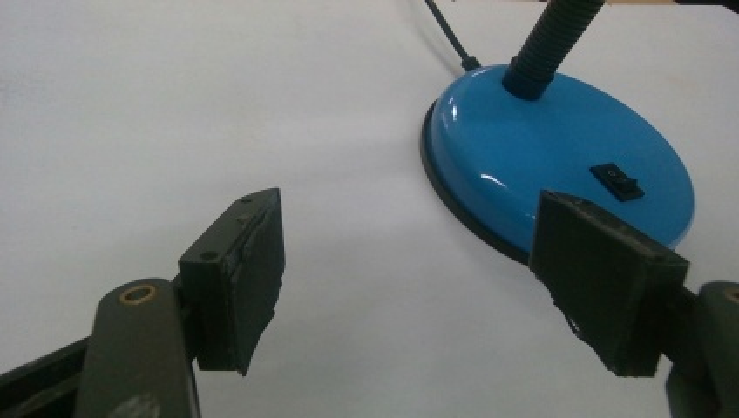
- What's the distance to the surface at 393,267 from the camera position?
- approximately 15.4 cm
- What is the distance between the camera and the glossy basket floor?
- can't see any glossy basket floor
